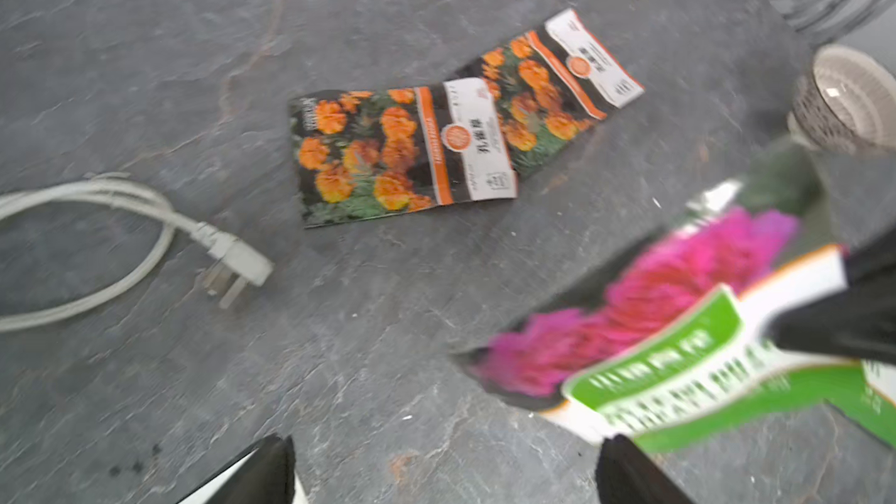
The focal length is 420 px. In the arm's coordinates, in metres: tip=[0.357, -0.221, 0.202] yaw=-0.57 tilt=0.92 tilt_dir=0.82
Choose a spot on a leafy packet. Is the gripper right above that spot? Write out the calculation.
Leafy packet: at (416, 147)
Spot straight below the gripper: (375, 429)
Error right in the image ~ 0.021 m
Error up in the image ~ 0.193 m
Image right, in the arm's axes = (cos(yaw), sin(yaw)) = (cos(-0.57), sin(-0.57)) = (0.842, -0.540)
Image up, in the arm's axes = (-sin(yaw), cos(yaw)) = (0.540, 0.842)
Move = error right * image right + error up * image up = 0.021 * (0.842, -0.540) + 0.193 * (0.540, 0.842) = (0.122, 0.151) m
New position = tip + move = (0.357, -0.221) + (0.122, 0.151) = (0.479, -0.070) m
Distance to move = sqrt(0.122**2 + 0.151**2) = 0.194 m
Lined up (within 0.02 m)? 0.194 >= 0.02, so no
